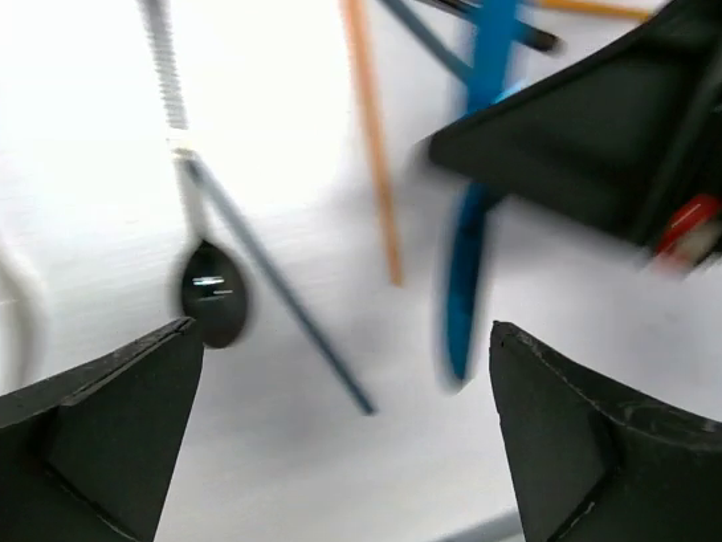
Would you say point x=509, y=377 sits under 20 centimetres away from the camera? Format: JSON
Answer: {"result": true}
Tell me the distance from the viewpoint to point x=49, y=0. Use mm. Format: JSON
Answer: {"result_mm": 236}
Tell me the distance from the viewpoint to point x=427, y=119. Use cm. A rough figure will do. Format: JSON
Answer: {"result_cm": 29}
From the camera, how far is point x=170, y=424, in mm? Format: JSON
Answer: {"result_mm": 126}
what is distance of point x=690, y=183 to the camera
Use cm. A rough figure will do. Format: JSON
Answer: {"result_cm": 15}
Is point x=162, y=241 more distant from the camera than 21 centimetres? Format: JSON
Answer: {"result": true}
